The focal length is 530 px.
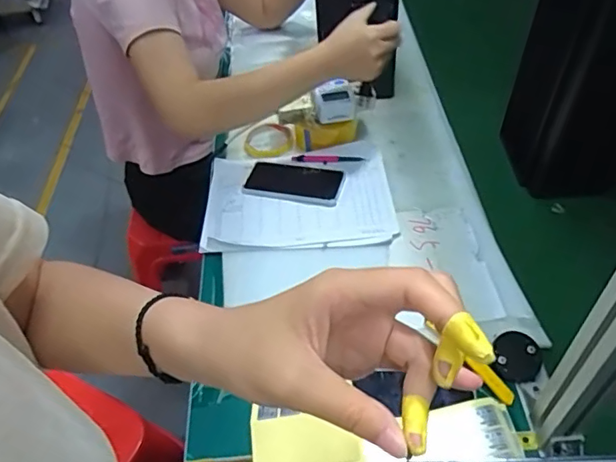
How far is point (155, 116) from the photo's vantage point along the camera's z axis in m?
1.05

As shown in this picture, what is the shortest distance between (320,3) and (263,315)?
87.4cm

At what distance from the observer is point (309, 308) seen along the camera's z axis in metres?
0.24

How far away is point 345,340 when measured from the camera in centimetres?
26.6

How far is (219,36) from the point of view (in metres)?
1.09

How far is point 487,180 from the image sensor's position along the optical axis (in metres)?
0.91

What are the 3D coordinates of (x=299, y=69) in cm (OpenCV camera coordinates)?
(-1.2, -23.7, 78.7)

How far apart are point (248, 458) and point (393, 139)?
59.0 cm

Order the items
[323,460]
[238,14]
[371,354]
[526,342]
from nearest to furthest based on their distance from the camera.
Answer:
[371,354] < [323,460] < [526,342] < [238,14]

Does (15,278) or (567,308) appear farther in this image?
(567,308)

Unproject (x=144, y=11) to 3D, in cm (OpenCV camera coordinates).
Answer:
(-24.7, -33.1, 80.6)

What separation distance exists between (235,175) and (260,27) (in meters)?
0.48

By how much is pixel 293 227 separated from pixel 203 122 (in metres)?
0.22

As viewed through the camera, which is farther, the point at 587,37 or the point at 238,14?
the point at 238,14

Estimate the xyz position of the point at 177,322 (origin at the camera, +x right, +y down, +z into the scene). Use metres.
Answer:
(-0.071, 0.049, 0.288)

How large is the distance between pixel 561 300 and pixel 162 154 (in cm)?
77.0

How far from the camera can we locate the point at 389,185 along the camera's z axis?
2.954ft

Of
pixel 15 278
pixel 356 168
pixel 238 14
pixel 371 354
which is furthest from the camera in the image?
pixel 238 14

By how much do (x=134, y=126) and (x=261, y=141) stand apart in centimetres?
26.4

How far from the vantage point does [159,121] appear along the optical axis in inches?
41.52

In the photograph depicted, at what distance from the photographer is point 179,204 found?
1.61 m

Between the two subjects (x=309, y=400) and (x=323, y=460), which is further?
(x=323, y=460)

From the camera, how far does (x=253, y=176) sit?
920mm
